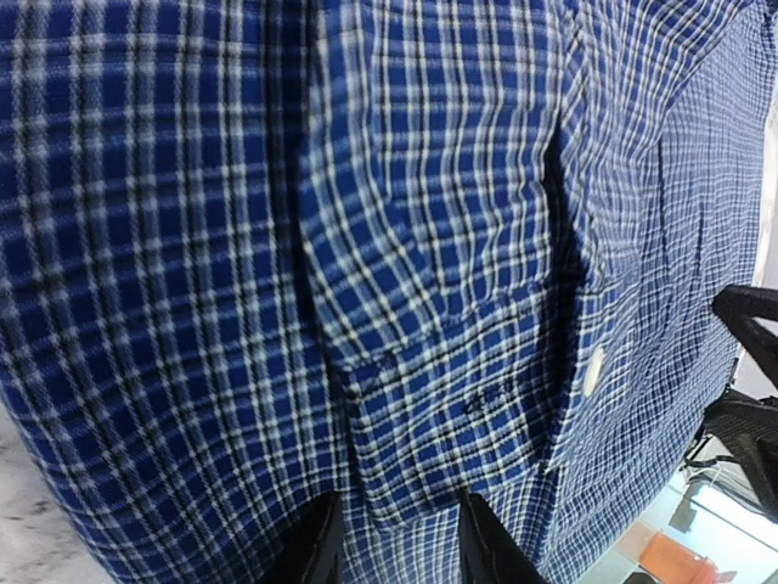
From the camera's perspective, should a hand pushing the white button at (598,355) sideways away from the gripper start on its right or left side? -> left
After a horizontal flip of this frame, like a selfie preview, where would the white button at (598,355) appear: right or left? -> left
